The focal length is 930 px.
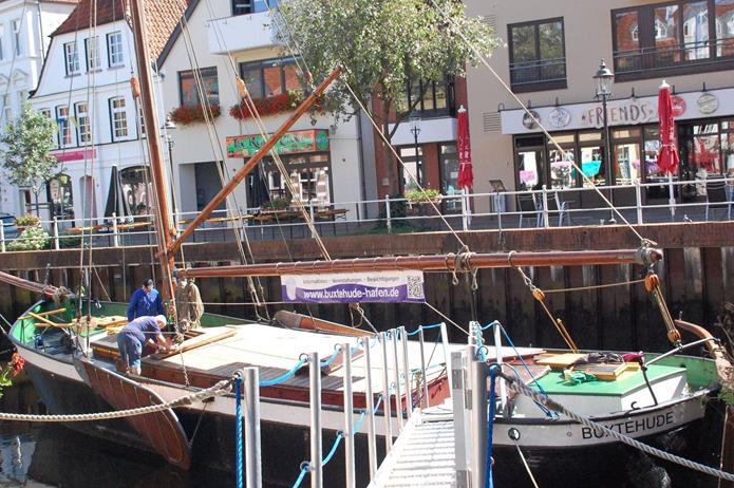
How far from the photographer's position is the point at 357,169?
105 ft

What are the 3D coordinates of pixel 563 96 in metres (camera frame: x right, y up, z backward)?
(5.78, 4.34, -27.59)

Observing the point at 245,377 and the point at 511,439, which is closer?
the point at 245,377

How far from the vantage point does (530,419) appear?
1109 centimetres

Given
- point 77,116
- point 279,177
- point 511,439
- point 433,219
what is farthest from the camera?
point 77,116

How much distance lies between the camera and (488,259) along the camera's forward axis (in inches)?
467

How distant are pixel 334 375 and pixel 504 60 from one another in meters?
17.3

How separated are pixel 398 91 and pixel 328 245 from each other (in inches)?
233

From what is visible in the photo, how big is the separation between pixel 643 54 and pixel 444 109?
700 cm

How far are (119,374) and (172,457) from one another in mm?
1560

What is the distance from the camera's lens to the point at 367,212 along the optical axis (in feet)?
100

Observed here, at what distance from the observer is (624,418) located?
1104 cm

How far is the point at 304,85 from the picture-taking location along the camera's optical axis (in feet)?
86.7

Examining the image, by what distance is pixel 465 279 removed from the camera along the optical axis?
19.7 meters

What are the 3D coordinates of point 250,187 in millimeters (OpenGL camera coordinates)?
(-4266, 2075, -34194)

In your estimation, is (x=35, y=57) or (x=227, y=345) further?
(x=35, y=57)

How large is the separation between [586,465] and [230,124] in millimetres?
25084

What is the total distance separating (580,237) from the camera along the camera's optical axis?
18257 millimetres

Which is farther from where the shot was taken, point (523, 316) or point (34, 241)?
point (34, 241)

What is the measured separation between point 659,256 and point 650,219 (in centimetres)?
1050

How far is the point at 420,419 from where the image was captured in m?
11.3

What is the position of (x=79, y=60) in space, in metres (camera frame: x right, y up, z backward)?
(-12.15, 7.75, -39.14)

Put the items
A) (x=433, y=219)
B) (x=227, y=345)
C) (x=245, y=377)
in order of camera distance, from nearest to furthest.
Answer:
(x=245, y=377) < (x=227, y=345) < (x=433, y=219)
